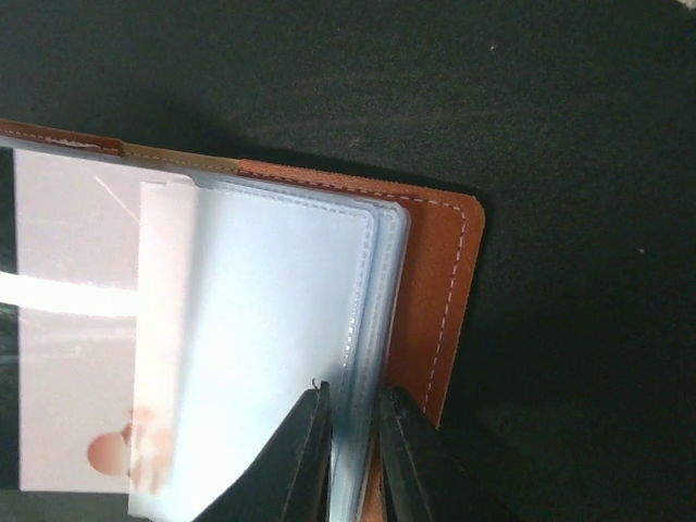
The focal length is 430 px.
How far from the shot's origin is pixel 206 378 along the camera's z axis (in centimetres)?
10.6

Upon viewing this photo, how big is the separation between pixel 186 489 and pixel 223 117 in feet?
0.33

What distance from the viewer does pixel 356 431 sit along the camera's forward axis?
0.10m

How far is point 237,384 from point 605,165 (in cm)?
9.4

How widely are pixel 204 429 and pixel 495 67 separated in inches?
4.29

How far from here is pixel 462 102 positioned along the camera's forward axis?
0.09 meters

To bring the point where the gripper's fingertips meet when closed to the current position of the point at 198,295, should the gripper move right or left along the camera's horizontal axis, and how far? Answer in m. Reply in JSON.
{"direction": "left", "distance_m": 0.039}

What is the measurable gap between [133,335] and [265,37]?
0.283 feet

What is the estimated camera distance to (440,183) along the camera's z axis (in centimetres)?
9.4

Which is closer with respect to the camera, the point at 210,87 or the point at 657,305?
the point at 657,305

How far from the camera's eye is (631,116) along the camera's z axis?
0.264ft

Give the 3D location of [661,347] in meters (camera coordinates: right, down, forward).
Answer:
(0.061, 0.016, 0.081)

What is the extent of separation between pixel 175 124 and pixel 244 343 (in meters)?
0.07

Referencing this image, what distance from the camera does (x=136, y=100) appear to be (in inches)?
4.94

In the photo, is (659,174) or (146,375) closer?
(659,174)

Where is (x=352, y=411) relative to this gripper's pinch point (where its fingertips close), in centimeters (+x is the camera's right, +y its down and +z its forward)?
(-0.1, 0.0, 0.0)

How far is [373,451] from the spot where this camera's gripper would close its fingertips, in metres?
0.01

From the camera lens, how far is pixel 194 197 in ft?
0.35

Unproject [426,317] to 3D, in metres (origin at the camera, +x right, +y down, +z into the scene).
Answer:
(0.018, 0.012, 0.093)

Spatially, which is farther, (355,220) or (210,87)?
(210,87)

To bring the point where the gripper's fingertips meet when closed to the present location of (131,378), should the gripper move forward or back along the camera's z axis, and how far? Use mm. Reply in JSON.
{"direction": "forward", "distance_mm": 20}

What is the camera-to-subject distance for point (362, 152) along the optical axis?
10.1cm

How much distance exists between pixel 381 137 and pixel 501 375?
0.196ft

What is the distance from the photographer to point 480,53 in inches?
3.54

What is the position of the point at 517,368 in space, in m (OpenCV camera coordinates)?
(0.037, 0.023, 0.090)
